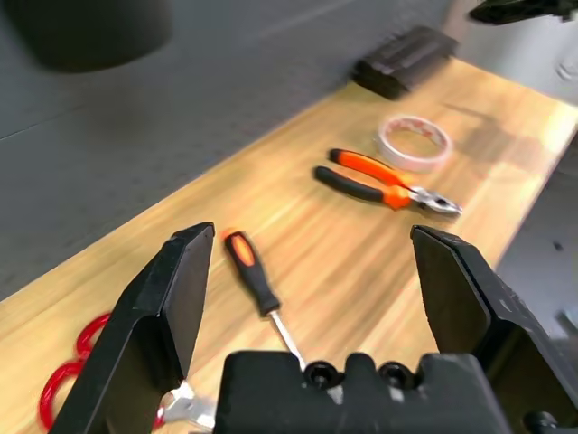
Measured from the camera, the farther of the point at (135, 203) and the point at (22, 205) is the point at (135, 203).
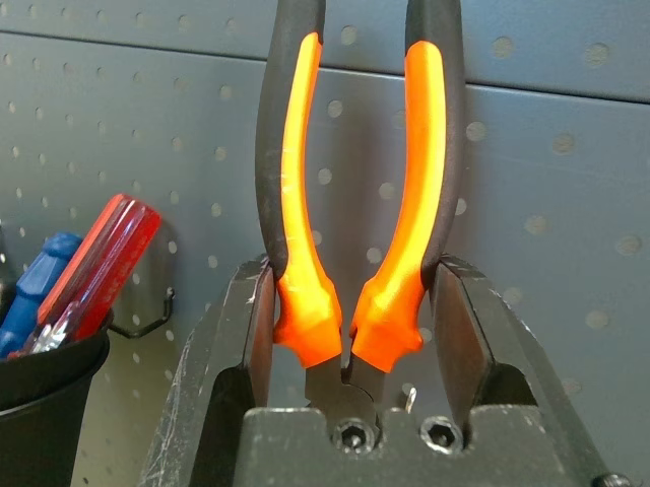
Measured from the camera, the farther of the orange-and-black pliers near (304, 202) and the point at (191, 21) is the point at (191, 21).
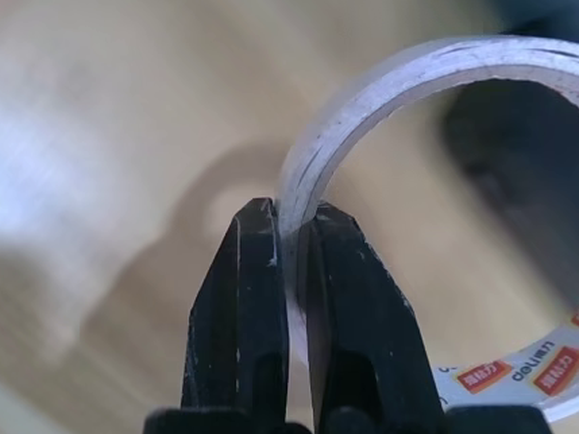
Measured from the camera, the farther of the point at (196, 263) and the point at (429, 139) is the point at (429, 139).
